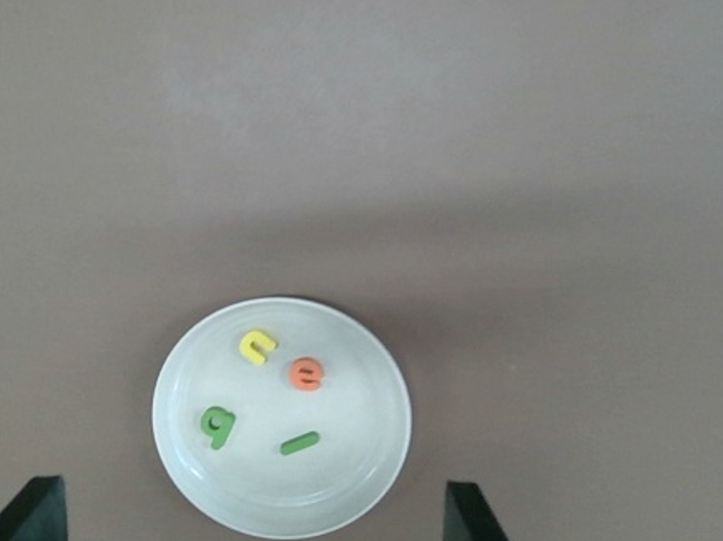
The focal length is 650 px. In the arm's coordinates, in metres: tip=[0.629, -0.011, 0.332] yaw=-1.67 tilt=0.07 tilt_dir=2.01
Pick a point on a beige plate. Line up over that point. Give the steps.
Beige plate: at (265, 493)
Where the gripper would land: (312, 271)
Offset right in the picture ~ -0.040 m
Offset up in the picture ~ -0.182 m
Picture right, in the arm's axes = (cos(yaw), sin(yaw)) = (cos(-1.67), sin(-1.67)) = (-0.099, -0.995)
Picture up, in the arm's axes = (-sin(yaw), cos(yaw)) = (0.995, -0.099)
Move = offset right * picture right + offset up * picture up = -0.040 * (-0.099, -0.995) + (-0.182) * (0.995, -0.099) = (-0.177, 0.058) m
Target = tip + move = (0.629, -0.011) + (-0.177, 0.058) = (0.452, 0.047) m
Length of the move = sqrt((-0.177)**2 + 0.058**2) = 0.186 m
Lined up before the move (within 0.02 m)? 0.186 >= 0.02, so no
